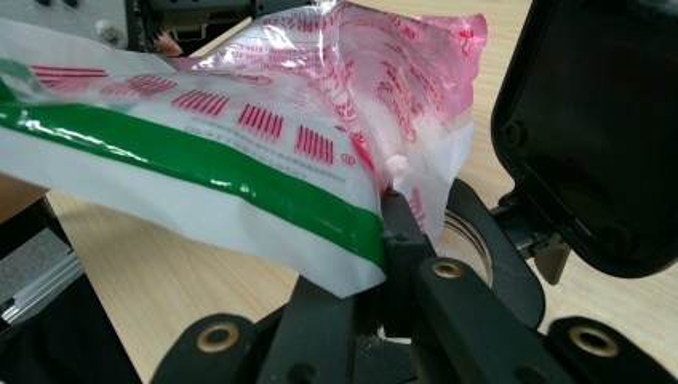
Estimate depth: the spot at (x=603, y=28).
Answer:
About 0.088 m from the camera.
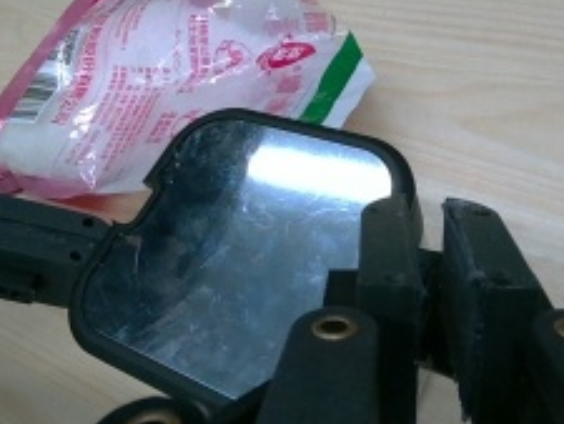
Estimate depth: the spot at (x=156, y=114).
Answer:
About 0.267 m from the camera.
